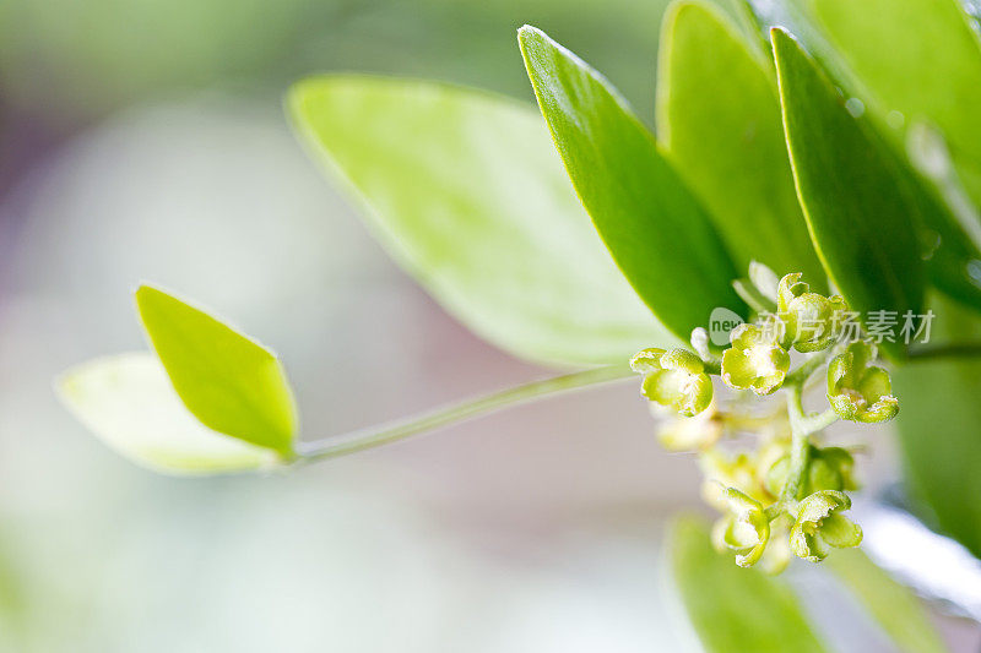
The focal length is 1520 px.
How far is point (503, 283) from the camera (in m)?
0.14
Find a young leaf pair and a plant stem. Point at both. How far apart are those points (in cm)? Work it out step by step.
Young leaf pair: at (188, 396), depth ≈ 11.7 cm
Plant stem: at (456, 414), depth ≈ 12.1 cm
Offset in the image plane ≈ 2.1 cm
Depth offset = 12.1 - 11.7 = 0.4 cm
Straight-line distance = √(offset in the image plane² + depth offset²) = √(2.1² + 0.4²) = 2.1 cm
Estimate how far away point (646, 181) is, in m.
0.11
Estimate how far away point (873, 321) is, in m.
0.11
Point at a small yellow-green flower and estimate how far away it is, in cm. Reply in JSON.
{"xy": [817, 472], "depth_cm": 10.6}
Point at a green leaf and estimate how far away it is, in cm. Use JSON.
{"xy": [476, 212], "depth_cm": 14.2}
